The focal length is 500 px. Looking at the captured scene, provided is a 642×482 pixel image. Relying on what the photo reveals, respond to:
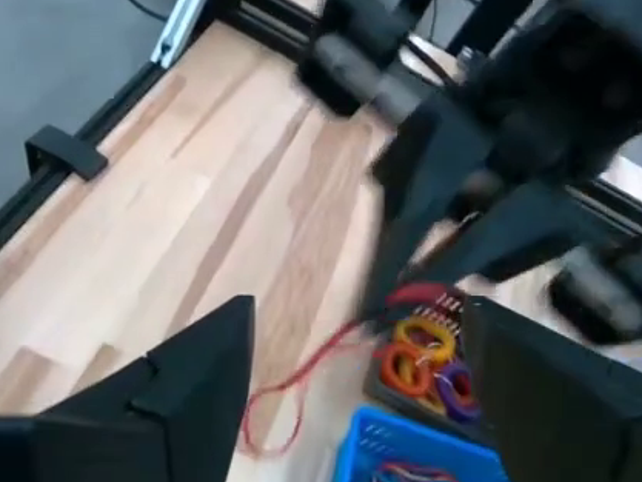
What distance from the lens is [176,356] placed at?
75mm

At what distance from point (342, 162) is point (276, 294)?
17.3 cm

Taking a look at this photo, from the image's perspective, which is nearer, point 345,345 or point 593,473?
point 593,473

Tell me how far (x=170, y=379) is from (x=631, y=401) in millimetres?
59

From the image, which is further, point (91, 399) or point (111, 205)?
point (111, 205)

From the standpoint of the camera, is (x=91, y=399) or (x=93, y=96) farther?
(x=93, y=96)

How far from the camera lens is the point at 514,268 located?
194mm

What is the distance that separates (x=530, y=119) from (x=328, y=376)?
0.274 m

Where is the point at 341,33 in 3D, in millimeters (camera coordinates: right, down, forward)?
(8, -82, 196)

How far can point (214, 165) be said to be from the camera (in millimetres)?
456

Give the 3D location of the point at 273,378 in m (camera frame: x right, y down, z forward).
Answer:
(-0.036, 0.104, 0.380)

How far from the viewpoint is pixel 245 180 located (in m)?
0.461

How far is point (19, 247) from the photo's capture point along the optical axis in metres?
0.357

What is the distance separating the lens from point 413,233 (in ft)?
0.552

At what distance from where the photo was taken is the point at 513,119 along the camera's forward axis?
0.181 metres

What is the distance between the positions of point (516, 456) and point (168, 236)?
360mm

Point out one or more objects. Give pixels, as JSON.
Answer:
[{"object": "band", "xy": [279, 398]}]

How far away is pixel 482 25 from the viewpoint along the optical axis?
89.6 centimetres
